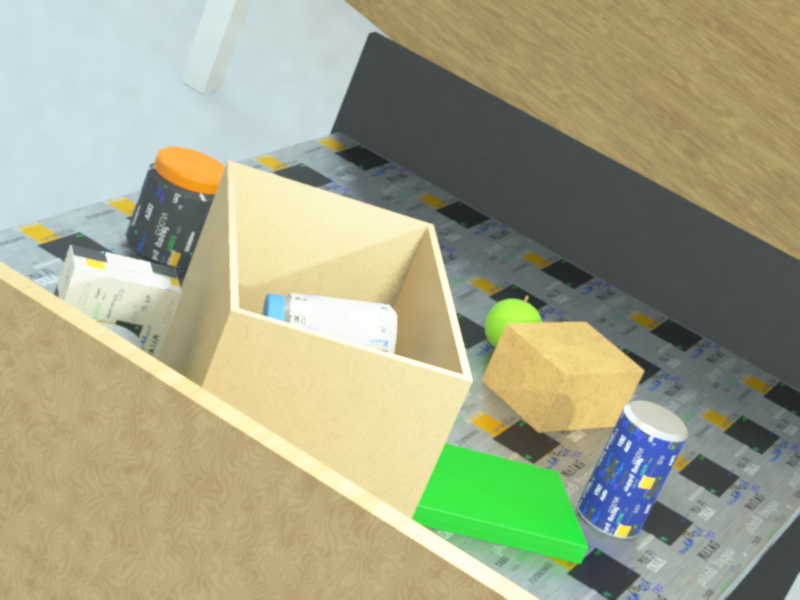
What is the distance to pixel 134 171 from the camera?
4393mm

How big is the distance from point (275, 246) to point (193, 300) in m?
0.120

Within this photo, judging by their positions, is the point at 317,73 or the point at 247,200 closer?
the point at 247,200

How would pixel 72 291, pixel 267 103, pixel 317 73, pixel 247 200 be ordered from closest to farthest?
pixel 72 291 → pixel 247 200 → pixel 267 103 → pixel 317 73

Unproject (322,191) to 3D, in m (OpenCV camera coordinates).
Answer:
(-0.071, -0.099, 1.778)

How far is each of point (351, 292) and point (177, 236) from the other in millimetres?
277

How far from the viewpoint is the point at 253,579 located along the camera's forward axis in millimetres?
1328

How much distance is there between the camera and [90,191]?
13.809ft

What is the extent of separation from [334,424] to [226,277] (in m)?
0.147

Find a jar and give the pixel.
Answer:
(174, 206)

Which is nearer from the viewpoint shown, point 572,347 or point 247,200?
point 247,200

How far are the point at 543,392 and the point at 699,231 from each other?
48.7 centimetres

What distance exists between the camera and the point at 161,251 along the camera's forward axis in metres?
2.028

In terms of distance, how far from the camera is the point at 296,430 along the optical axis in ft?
5.070

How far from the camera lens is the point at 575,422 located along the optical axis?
2.053 meters

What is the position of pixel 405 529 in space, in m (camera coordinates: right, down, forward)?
(0.004, 0.149, 1.270)

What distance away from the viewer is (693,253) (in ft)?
7.939

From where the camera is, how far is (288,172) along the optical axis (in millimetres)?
2408
